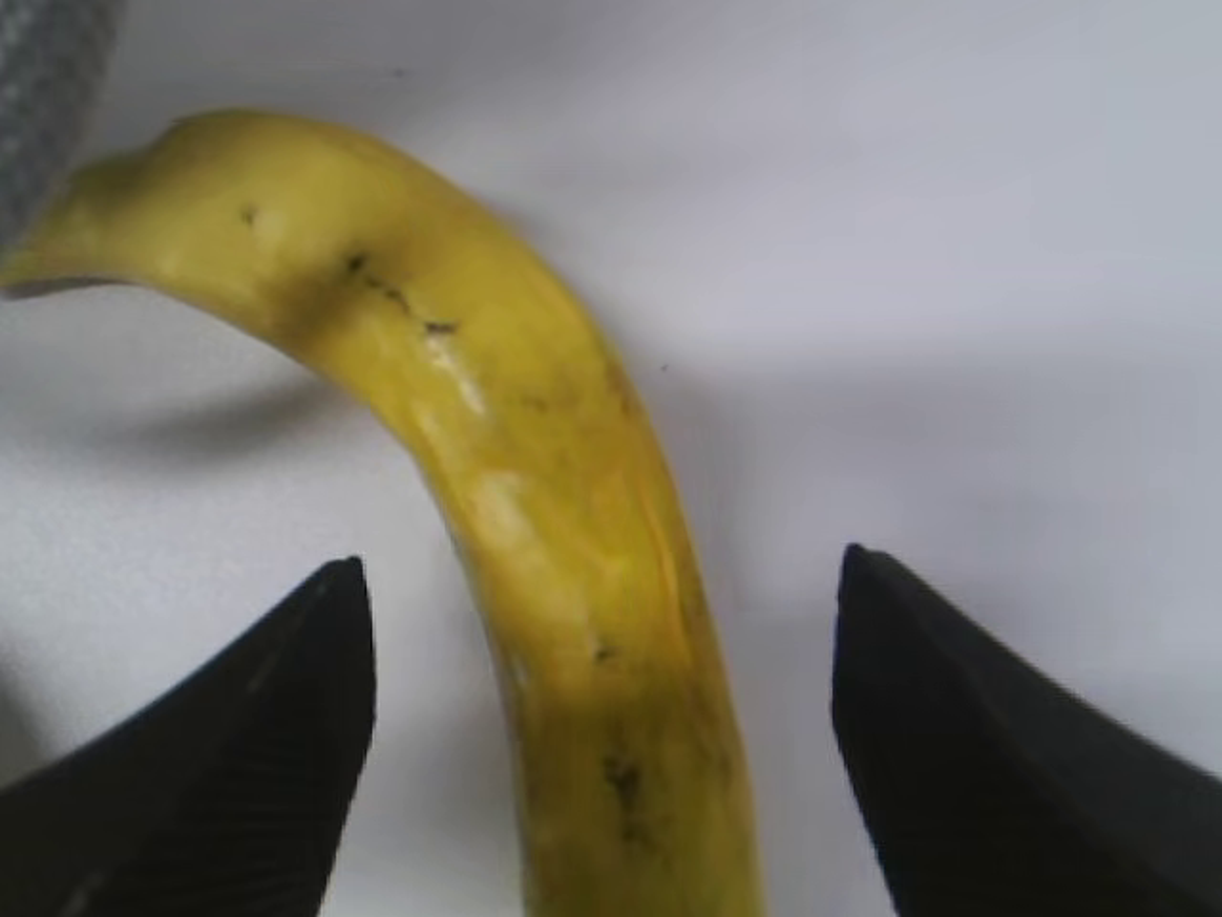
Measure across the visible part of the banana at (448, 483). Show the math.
True size ≈ 13.5 cm
Endpoints: (159, 139), (757, 851)
Size in pixels = √((757 − 159)² + (851 − 139)²) = 930 px
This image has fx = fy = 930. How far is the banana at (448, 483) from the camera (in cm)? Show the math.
Depth = focal length × true size ÷ size in pixels = 930 × 13.5 ÷ 930 = 13.5 cm
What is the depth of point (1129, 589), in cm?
19.3
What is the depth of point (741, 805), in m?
0.133
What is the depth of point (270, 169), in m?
0.134
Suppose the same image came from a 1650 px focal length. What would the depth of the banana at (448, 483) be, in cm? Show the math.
Depth = focal length × true size ÷ size in pixels = 1650 × 13.5 ÷ 930 = 24.0 cm
